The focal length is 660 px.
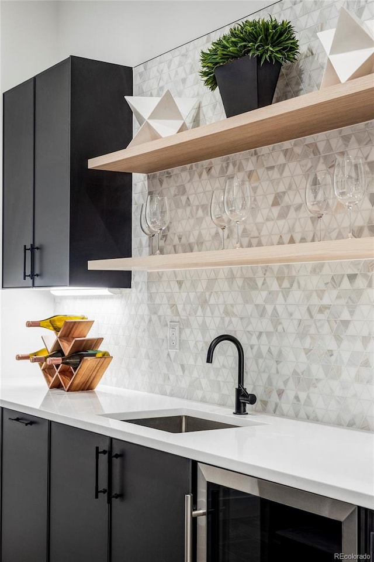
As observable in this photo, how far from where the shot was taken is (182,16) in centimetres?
284

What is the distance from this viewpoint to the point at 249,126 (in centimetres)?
209

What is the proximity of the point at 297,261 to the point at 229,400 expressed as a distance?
67 centimetres

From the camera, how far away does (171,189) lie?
2.83 m

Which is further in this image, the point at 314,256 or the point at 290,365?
the point at 290,365

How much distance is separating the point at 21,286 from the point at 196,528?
1756 mm

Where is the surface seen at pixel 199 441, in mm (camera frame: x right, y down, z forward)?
(36, 453, 1861)

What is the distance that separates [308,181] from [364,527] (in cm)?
100

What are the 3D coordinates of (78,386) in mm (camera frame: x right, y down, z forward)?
(-497, 478, 2994)

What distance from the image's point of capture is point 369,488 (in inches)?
54.7

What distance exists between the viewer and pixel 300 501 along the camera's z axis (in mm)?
1505

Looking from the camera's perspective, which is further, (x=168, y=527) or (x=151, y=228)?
(x=151, y=228)

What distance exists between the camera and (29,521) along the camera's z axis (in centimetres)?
263

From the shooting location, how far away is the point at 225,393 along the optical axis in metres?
2.54

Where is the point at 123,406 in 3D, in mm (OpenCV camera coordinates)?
(-248, 486, 2545)

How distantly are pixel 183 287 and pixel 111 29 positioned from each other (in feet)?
4.67

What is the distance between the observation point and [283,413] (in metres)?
2.28

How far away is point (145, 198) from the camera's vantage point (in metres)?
3.02

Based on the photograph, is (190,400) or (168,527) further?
(190,400)

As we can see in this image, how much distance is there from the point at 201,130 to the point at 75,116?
90cm

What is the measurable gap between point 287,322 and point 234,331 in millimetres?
279

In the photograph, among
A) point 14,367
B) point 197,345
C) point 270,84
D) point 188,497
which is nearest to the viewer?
point 188,497

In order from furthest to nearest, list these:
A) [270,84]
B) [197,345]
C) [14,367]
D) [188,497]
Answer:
[14,367], [197,345], [270,84], [188,497]
